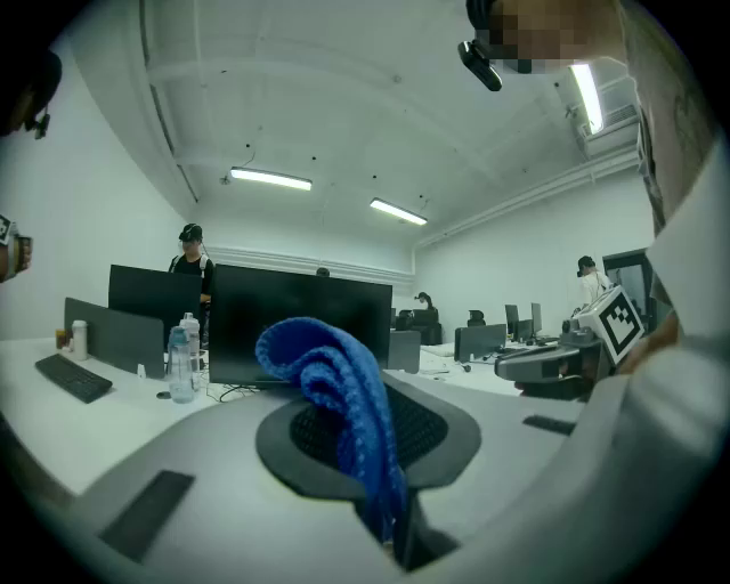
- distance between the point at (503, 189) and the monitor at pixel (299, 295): 3.98 meters
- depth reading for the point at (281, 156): 2.18 meters
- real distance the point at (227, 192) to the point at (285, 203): 1.24 meters
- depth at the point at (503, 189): 2.48 meters
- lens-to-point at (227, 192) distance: 2.65 meters
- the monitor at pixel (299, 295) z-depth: 0.53 meters
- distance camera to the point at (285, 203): 3.20 meters
